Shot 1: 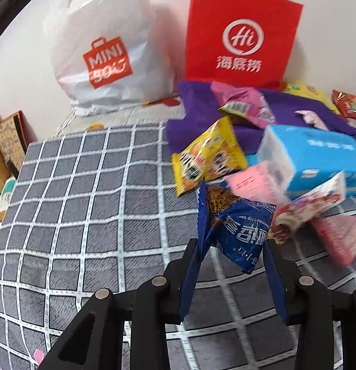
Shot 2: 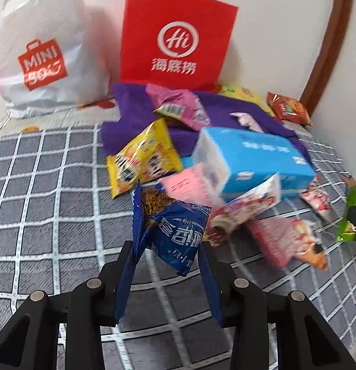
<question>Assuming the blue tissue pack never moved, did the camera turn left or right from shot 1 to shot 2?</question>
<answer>right</answer>
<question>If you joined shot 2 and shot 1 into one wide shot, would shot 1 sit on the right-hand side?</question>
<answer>no</answer>
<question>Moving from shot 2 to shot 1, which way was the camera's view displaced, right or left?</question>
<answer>left</answer>
